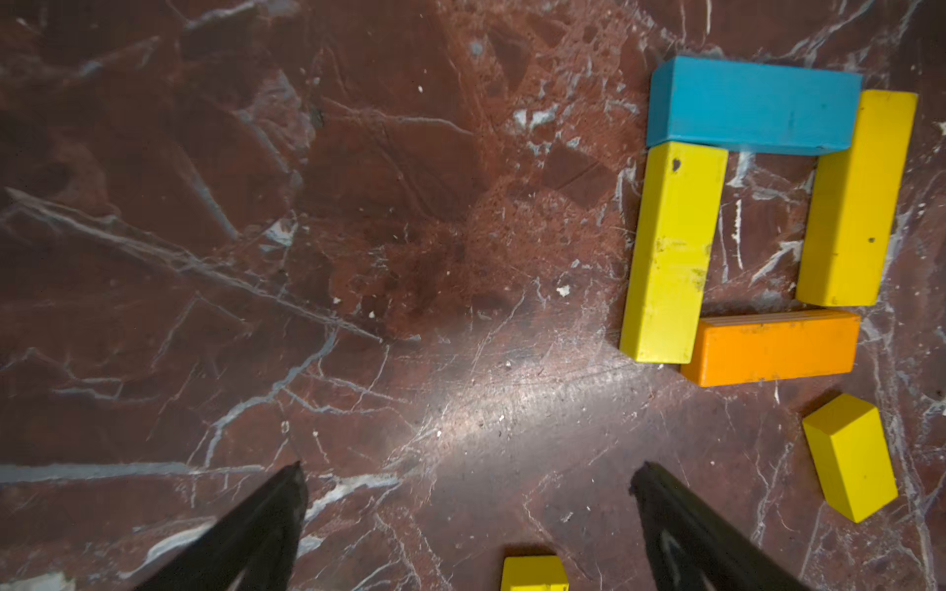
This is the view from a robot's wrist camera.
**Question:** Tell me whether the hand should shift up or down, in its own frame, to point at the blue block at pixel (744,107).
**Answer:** Up.

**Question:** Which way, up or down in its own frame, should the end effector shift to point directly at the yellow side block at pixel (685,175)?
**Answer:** Up.

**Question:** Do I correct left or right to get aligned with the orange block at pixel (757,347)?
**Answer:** Right.

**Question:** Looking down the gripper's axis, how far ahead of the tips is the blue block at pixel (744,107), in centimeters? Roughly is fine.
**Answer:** 9 centimeters.

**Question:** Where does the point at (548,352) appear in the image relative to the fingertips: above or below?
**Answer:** Above.

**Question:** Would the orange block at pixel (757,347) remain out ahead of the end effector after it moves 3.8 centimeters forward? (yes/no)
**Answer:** Yes.

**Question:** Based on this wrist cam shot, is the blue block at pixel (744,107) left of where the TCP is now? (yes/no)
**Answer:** No.

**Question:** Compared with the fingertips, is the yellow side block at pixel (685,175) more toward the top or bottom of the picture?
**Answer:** Top.

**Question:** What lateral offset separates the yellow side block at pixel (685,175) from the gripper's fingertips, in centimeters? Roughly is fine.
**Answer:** Right 9 centimeters.

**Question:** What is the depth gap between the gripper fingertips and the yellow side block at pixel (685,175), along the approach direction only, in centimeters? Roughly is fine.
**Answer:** 8 centimeters.

